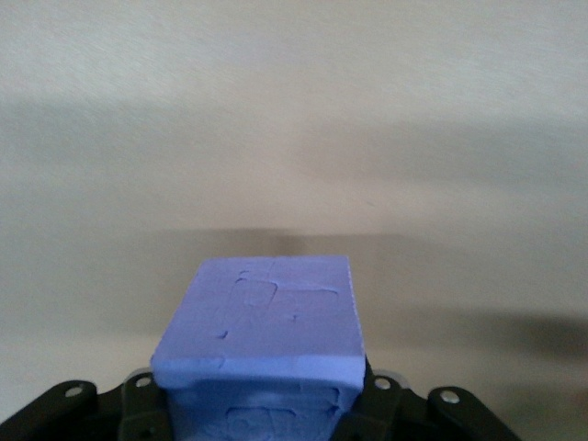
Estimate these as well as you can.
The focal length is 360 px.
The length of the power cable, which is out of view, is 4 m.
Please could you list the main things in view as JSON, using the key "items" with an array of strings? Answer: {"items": ["blue-purple block", "gripper fingers", "plain pale surface"]}
For this image, is the point at 573,195 less than 3 in away from the camera? (yes/no) Answer: no
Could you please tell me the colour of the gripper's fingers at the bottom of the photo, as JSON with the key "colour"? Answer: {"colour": "black"}
Quick one: depth of the point at 554,26, in inches? A rough figure will do. Answer: 6 in
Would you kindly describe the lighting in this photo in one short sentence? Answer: The lighting is soft and fairly dim, with blurry shadows on the pale surface.
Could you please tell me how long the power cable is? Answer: It is 4 m long.
Where along the depth axis is the point at 173,204, counting from the camera, in inches? A rough figure will do. Answer: 8 in
Next: the purple block at 262,317 or the point at 503,39, which is closer to the camera? Answer: the purple block at 262,317
